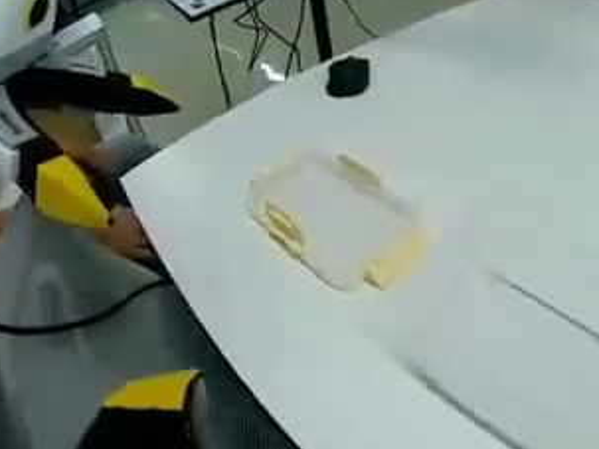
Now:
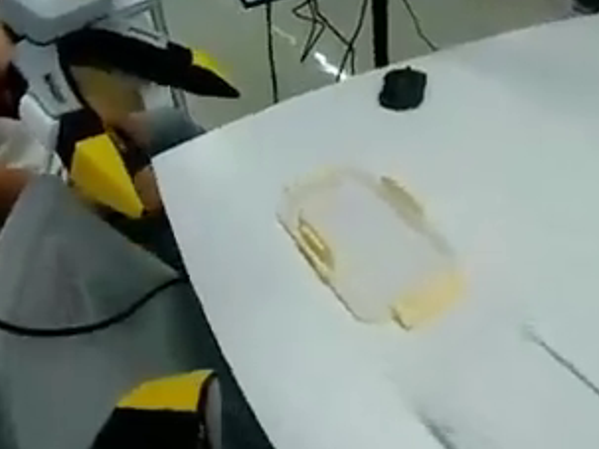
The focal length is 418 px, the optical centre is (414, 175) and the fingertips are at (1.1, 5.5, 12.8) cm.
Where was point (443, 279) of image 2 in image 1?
[406, 240]
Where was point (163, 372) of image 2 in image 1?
[148, 372]
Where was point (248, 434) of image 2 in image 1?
[245, 412]
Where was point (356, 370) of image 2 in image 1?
[339, 334]
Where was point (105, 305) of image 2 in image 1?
[89, 308]
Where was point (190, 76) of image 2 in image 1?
[134, 99]
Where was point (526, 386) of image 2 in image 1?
[504, 326]
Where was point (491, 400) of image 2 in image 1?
[471, 343]
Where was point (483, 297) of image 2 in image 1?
[448, 251]
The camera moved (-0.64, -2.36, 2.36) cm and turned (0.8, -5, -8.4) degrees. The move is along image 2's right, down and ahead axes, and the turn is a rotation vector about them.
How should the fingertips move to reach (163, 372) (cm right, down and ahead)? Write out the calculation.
Match in image 1: (148, 372)
Lens distortion: too large to triangulate
Estimated depth ≈ 24.2 cm
Right of the camera ≈ -18.5 cm
Down from the camera ≈ 14.5 cm
From the fingertips = (right, down, depth) - fingertips = (-18.5, 14.5, 24.2) - (1.1, 5.5, 12.8) = (-19.6, 9.0, 11.4) cm
Would closing now pinch that exact spot? no
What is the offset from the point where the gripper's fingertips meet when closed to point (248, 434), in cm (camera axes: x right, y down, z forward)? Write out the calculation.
Match in image 1: (245, 412)
Lens distortion: too large to triangulate
Estimated depth ≈ 25.0 cm
Right of the camera ≈ -12.4 cm
Down from the camera ≈ 19.3 cm
From the fingertips = (right, down, depth) - fingertips = (-12.4, 19.3, 25.0) - (1.1, 5.5, 12.8) = (-13.5, 13.8, 12.2) cm
Would closing now pinch that exact spot? no
